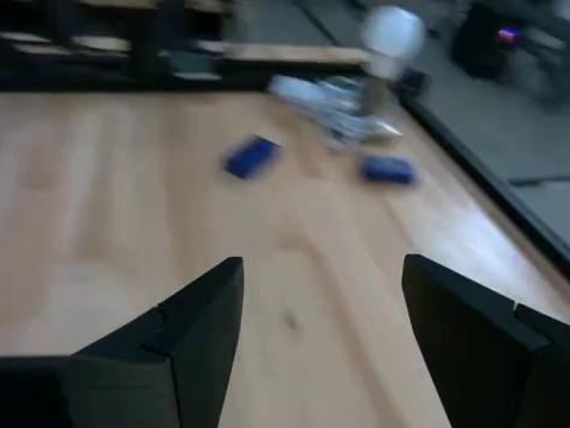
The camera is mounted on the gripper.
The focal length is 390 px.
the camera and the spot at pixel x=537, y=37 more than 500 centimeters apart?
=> no
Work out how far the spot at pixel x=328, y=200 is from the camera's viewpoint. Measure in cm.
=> 40.9
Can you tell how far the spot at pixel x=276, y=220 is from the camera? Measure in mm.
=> 377
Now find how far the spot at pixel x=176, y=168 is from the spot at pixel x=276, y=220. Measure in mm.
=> 126
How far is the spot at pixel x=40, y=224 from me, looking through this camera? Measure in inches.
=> 13.2
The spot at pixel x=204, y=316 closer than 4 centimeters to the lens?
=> no
